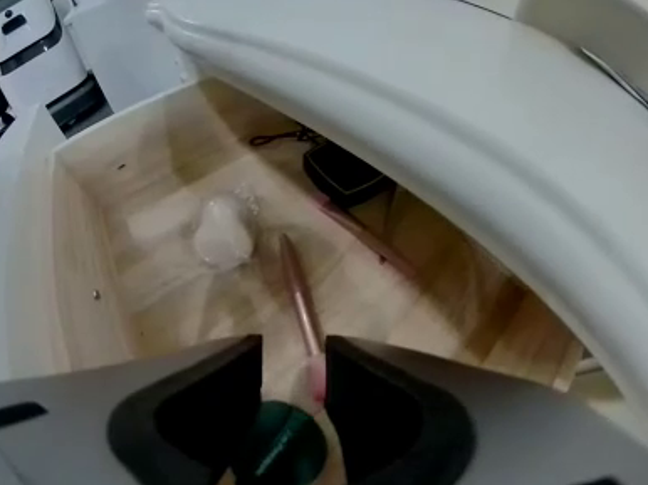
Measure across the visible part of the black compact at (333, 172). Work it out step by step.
Real size ~ 7.4 cm
Edge pixels: (304, 153), (373, 198)
Size in pixels = sqrt((373 - 304)**2 + (198 - 153)**2) = 82 px
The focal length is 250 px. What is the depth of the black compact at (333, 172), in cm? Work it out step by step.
Distance = focal length * real size / size in pixels = 250 * 7.4 / 82 = 22.6 cm
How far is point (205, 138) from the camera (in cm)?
23.8
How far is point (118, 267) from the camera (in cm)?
18.5
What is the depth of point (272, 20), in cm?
11.0
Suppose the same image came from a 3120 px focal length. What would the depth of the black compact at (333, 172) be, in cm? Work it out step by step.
Distance = focal length * real size / size in pixels = 3120 * 7.4 / 82 = 281.6 cm
